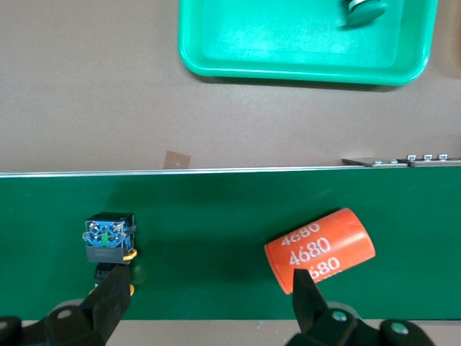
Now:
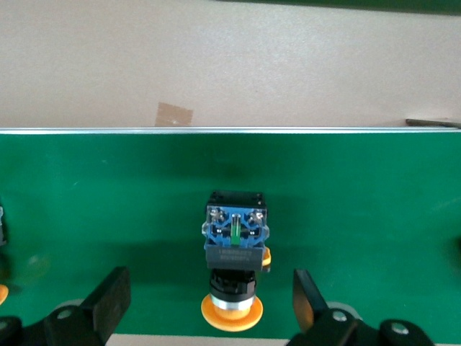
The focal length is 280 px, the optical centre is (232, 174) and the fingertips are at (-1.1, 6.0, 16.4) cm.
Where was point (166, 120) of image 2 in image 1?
[171, 163]
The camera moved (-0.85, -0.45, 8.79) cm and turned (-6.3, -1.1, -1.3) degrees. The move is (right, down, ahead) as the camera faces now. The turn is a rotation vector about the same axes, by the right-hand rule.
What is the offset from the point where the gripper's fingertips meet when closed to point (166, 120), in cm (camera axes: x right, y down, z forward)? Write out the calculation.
In image 1: (171, 163)
Lens distortion: small
With the camera's turn undone = (171, 163) rotated by (6.3, 1.1, 1.3) degrees = (177, 131)
Disparity in x = 177 - 166 = 11 px
Pixels from centre = 177 - 232 = -55 px
Depth = (focal length * move right - pixels from centre * move ahead) / disparity = (280 * (-0.85) - (-55) * 8.79) / 11 = (-238 - (-483.45)) / 11 = 245.45 / 11 = 22.3 cm
Right of the camera = (x - centre x) * depth / focal length = (166 - 232) * 22.3 / 280 = -5.3 cm
Down from the camera = (y - centre y) * depth / focal length = (120 - 174) * 22.3 / 280 = -4.3 cm
Offset = (right, down, depth) - fingertips = (-5.3, -4.3, 22.3) - (-1.1, 6.0, 16.4) = (-4.2, -10.3, 5.9) cm
Is that point where the fingertips would close? no
